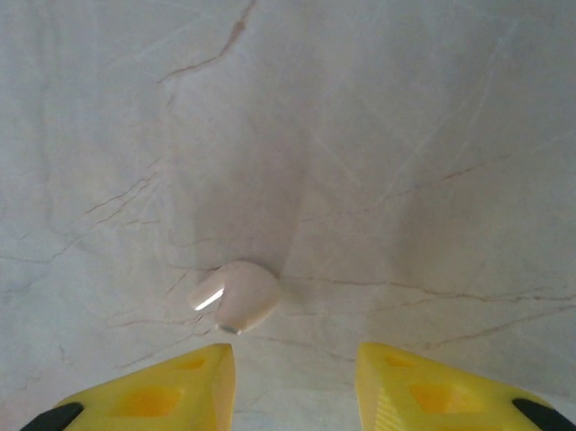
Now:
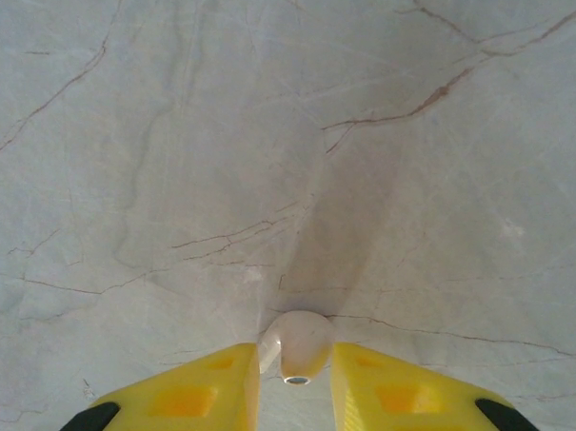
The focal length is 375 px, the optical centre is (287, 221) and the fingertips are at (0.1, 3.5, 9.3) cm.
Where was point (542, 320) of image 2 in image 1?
[400, 256]
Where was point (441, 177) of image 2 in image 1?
[263, 113]
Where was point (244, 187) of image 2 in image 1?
[119, 149]
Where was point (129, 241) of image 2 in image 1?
[54, 211]
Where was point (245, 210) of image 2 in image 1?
[126, 170]
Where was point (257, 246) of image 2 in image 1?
[143, 204]
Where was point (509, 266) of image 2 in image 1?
[351, 199]
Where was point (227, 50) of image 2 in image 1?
[73, 22]
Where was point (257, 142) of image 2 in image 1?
[116, 103]
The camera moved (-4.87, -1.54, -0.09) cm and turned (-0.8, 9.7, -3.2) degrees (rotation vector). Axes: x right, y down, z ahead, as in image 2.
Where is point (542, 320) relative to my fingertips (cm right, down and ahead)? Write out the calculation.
In image 1: (400, 256)
Lens distortion: small
Without the rotation = (400, 256) rotated by (0.8, -9.7, 3.2) degrees = (332, 254)
Parallax in x = 332 - 542 = -210 px
Pixels from centre = 332 - 287 = 45 px
Depth = (focal length × move right - pixels from centre × move ahead) / parallax = (375 × (-4.87) - 45 × (-0.09)) / (-210) = (-1826.25 - (-4.05)) / (-210) = -1822.2 / (-210) = 8.7 cm
Right of the camera = (x - centre x) × depth / focal length = (542 - 287) × 8.7 / 375 = 5.9 cm
Down from the camera = (y - centre y) × depth / focal length = (320 - 221) × 8.7 / 375 = 2.3 cm
Offset = (right, down, depth) - fingertips = (5.9, 2.3, 8.7) - (0.1, 3.5, 9.3) = (5.8, -1.2, -0.6) cm
Between the fingers? no
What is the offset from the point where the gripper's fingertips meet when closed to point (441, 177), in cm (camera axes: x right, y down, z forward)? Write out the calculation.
In image 1: (263, 113)
Lens distortion: small
Without the rotation = (263, 113) rotated by (0.8, -9.7, 3.2) degrees = (204, 102)
Parallax in x = 204 - 441 = -237 px
Pixels from centre = 204 - 287 = -83 px
Depth = (focal length × move right - pixels from centre × move ahead) / parallax = (375 × (-4.87) - (-83) × (-0.09)) / (-237) = (-1826.25 - 7.47) / (-237) = -1833.72 / (-237) = 7.7 cm
Right of the camera = (x - centre x) × depth / focal length = (441 - 287) × 7.7 / 375 = 3.2 cm
Down from the camera = (y - centre y) × depth / focal length = (177 - 221) × 7.7 / 375 = -0.9 cm
Offset = (right, down, depth) - fingertips = (3.2, -0.9, 7.7) - (0.1, 3.5, 9.3) = (3.1, -4.4, -1.6) cm
Between the fingers? no
